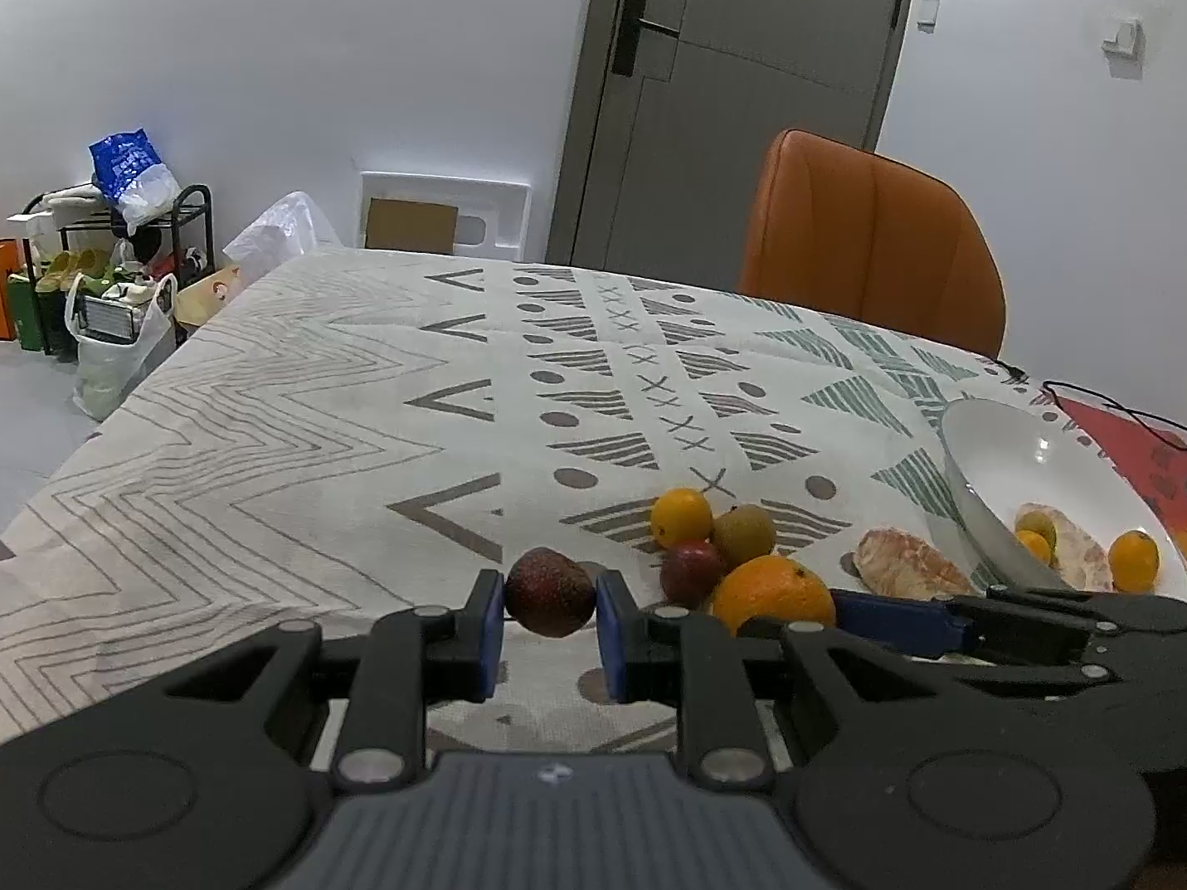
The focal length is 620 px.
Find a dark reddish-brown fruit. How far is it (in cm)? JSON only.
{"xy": [547, 590], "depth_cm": 14.3}
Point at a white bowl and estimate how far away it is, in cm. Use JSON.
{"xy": [1008, 459], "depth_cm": 32.3}
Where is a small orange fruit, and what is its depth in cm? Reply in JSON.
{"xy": [773, 586], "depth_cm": 18.8}
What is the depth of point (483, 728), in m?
0.164
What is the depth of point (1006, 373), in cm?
49.4
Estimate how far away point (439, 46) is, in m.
1.323
